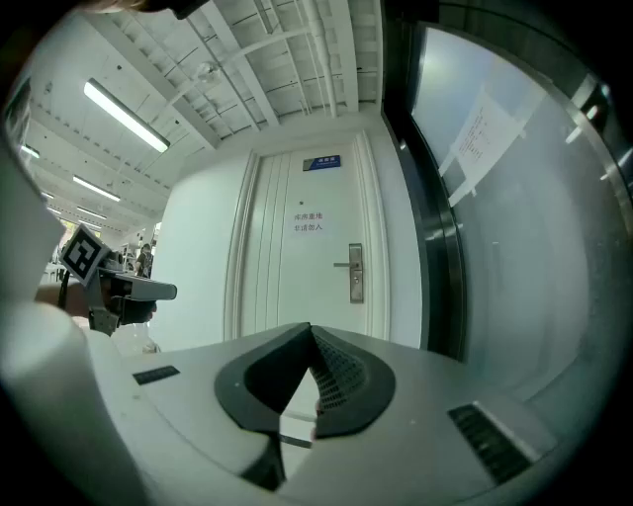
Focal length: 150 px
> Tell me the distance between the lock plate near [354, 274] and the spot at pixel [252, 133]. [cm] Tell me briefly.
Approximately 173.1 cm.
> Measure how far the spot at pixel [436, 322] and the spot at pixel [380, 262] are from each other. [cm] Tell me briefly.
~44.1 cm
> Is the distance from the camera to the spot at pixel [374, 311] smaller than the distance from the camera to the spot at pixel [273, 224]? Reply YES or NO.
YES
